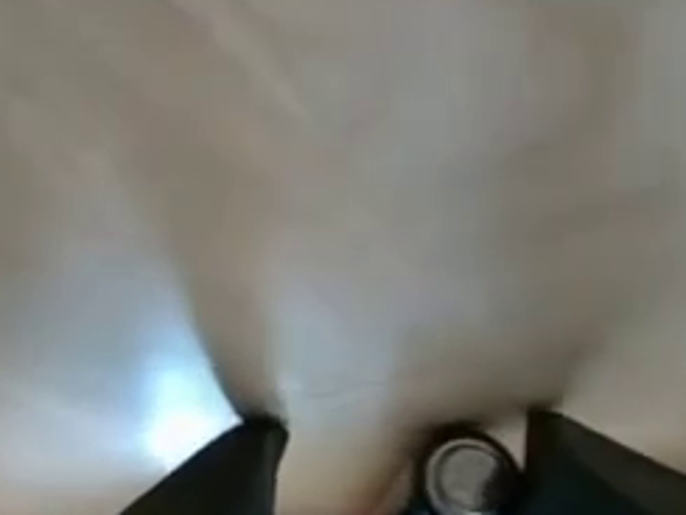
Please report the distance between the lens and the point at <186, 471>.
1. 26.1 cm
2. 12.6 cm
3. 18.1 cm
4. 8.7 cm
4.
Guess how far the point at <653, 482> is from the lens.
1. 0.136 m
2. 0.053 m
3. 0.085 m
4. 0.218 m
3.
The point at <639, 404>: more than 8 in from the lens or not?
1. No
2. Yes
1.
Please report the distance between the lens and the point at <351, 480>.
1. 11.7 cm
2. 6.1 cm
1.
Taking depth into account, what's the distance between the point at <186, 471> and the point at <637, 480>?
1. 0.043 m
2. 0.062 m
1.
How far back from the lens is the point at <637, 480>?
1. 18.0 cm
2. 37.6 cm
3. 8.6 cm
3.
